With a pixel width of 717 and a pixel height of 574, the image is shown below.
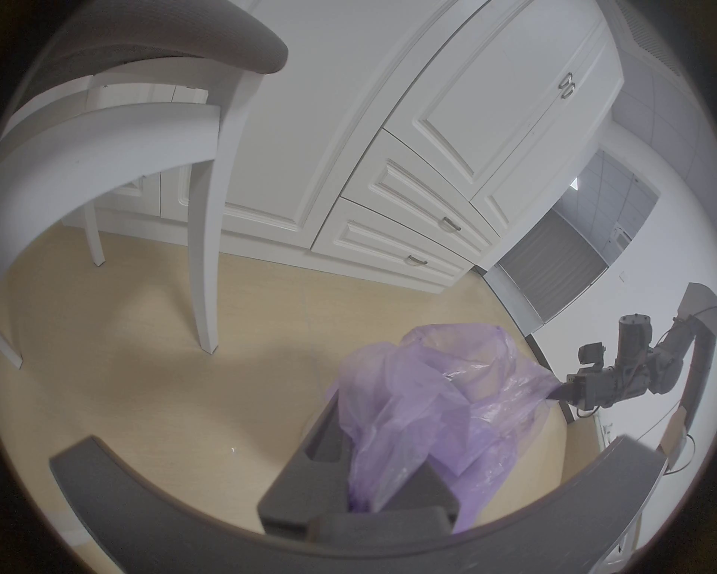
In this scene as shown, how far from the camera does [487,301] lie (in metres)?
1.64

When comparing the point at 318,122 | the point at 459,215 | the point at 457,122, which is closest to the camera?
the point at 318,122

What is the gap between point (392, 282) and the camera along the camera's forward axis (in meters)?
0.81

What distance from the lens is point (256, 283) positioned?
1.549 feet

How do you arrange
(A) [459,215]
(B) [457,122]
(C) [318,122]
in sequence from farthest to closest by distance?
(A) [459,215]
(B) [457,122]
(C) [318,122]

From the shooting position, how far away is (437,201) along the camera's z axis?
0.53m

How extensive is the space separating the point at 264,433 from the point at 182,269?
41.1 cm

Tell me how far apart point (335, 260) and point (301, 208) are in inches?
8.39

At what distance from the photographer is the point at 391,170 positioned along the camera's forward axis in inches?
16.55

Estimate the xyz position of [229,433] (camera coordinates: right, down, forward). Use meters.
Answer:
(-0.215, 0.242, 0.237)

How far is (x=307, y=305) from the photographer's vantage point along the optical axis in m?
0.52

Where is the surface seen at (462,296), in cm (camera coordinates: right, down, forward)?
(74.9, 6.3, 128.4)

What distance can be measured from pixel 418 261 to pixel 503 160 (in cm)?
46.2

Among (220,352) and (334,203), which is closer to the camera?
(220,352)

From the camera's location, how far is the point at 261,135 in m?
0.28

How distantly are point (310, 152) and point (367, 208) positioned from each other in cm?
20.6

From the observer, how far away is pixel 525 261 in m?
5.42

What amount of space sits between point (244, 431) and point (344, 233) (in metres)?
0.51

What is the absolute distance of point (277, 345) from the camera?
39.8 cm

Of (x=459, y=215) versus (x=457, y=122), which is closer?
(x=457, y=122)

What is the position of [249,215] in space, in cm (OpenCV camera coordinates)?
(-25.8, -17.2, 40.7)

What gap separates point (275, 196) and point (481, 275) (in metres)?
2.60

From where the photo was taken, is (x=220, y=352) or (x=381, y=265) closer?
(x=220, y=352)
